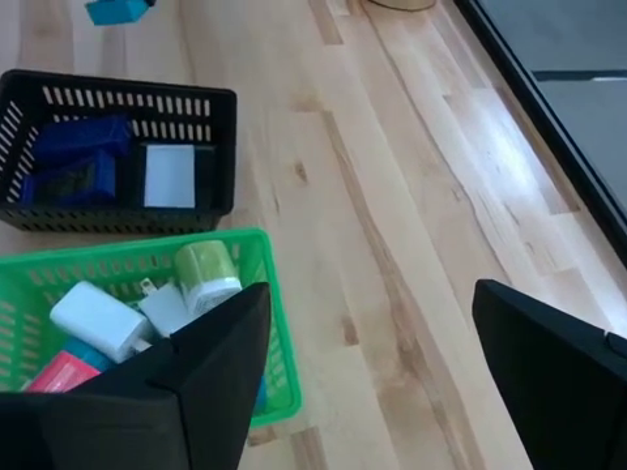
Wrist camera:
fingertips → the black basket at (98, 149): 275 millimetres
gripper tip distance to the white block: 258 millimetres
